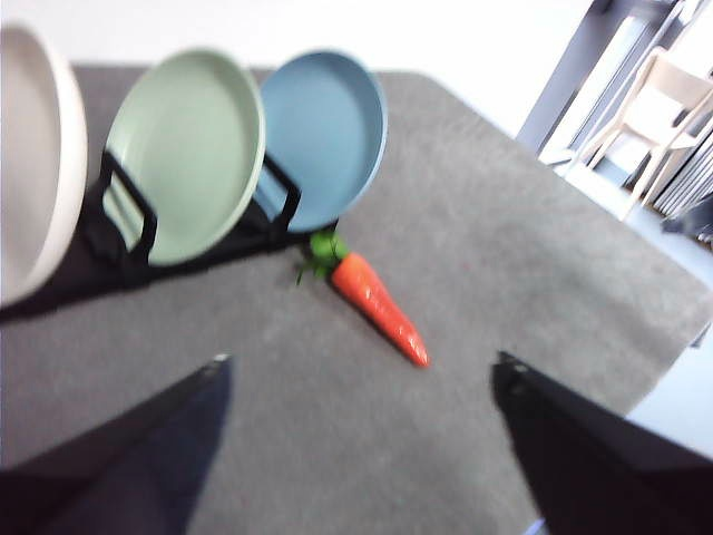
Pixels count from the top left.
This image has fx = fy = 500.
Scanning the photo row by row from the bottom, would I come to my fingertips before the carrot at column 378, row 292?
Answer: yes
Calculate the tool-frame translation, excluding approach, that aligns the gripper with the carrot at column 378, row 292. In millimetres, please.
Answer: right: 14mm, down: 138mm
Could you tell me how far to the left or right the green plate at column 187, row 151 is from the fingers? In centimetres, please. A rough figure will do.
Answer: left: 17cm
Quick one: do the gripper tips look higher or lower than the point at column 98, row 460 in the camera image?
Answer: higher
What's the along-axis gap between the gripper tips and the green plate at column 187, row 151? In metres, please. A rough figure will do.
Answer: 0.39m
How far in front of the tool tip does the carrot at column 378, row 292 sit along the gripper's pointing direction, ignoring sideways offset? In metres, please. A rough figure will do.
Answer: 0.37m
